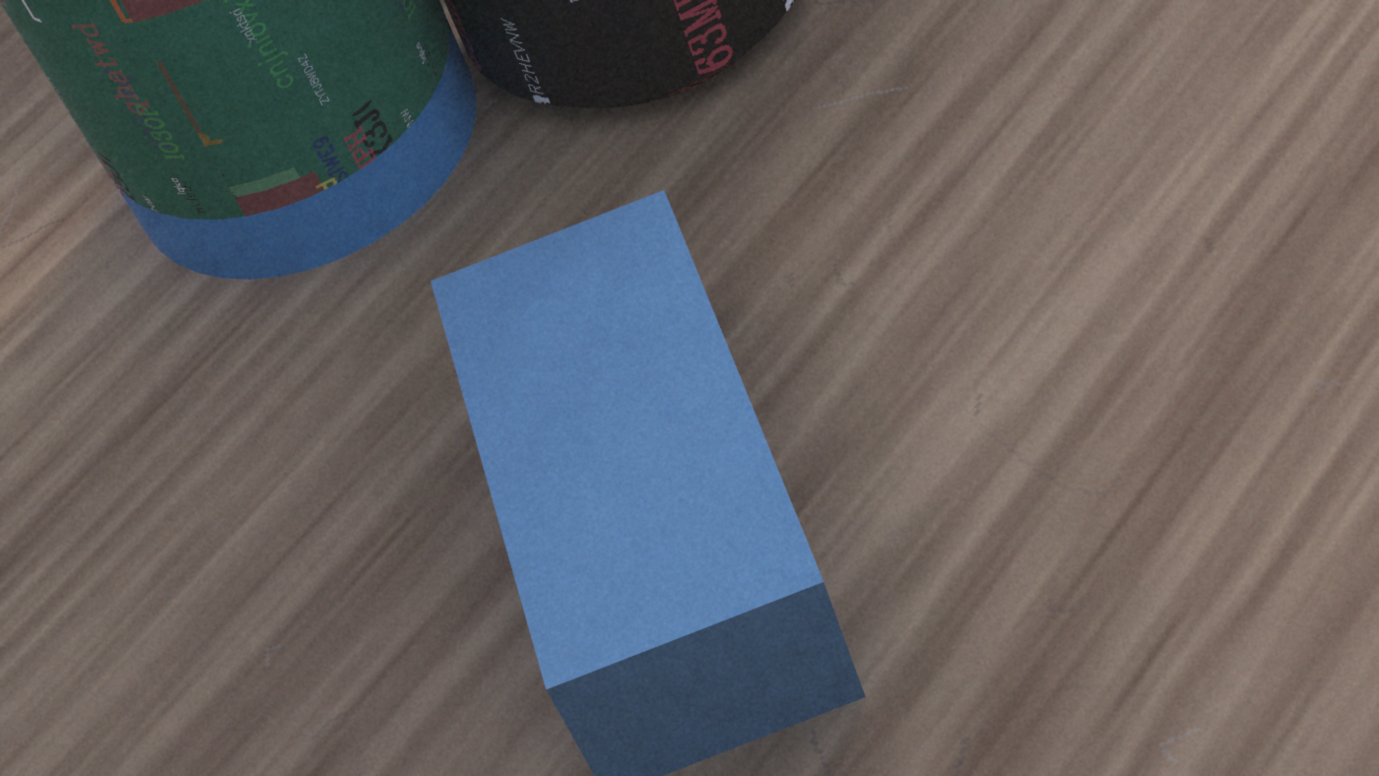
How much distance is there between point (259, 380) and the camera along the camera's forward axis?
0.365 m

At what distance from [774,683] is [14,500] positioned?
0.465 feet

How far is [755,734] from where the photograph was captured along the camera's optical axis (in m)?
0.297

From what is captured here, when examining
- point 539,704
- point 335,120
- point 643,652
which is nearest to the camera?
point 643,652

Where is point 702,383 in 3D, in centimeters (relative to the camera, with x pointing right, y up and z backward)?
(0.2, 0.1, -30.4)

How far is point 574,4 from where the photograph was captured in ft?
1.184

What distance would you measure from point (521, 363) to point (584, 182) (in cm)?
6.9

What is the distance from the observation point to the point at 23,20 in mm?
348

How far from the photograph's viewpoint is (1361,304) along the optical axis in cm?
31.8

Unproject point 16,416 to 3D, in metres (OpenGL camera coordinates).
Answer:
(-0.113, -0.005, -0.375)

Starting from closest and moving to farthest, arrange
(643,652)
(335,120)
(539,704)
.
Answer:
1. (643,652)
2. (539,704)
3. (335,120)

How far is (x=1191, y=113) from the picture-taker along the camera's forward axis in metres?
0.351

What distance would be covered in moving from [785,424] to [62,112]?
17.3 centimetres

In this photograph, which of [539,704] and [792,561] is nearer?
[792,561]

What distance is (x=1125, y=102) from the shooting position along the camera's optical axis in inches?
14.01

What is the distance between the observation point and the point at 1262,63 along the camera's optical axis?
0.354 metres

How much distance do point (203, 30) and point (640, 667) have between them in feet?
0.418

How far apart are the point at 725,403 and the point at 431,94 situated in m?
0.104

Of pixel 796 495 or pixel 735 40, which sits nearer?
pixel 796 495

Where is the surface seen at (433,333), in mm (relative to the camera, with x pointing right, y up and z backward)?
(-41, 9, -362)

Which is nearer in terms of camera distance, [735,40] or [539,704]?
[539,704]

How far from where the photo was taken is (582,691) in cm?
28.0
